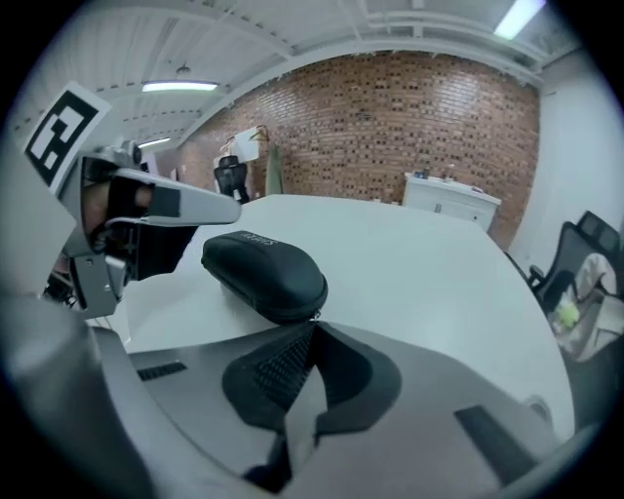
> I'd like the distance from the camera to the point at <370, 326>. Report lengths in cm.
12.3 centimetres
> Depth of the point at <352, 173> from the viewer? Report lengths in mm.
1836 millimetres
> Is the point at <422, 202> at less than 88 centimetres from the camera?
no
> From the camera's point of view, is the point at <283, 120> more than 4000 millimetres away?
no
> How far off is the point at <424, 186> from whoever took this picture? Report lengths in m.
1.138 metres
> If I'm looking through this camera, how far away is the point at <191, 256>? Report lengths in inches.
9.7 inches
